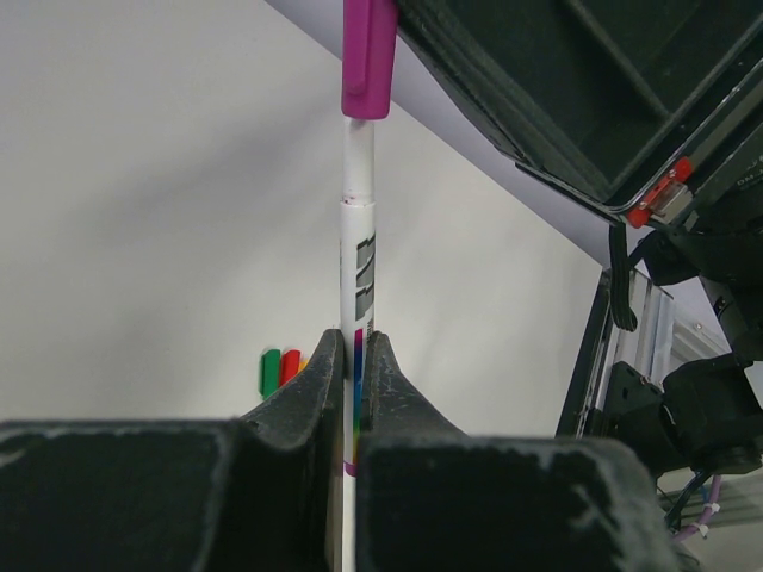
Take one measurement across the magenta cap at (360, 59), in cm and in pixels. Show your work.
Physical size ≈ 1.1 cm
Endpoints: (342, 59), (393, 60)
Size in pixels = sqrt((393 - 342)^2 + (60 - 59)^2) = 51 px
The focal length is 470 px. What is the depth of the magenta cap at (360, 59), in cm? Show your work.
Depth = focal length * physical size / size in pixels = 470 * 1.1 / 51 = 10.1 cm
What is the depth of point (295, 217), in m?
0.461
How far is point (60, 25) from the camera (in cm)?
46.9
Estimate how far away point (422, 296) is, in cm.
47.6
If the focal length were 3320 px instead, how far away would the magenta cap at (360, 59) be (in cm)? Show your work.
Depth = focal length * physical size / size in pixels = 3320 * 1.1 / 51 = 71.6 cm
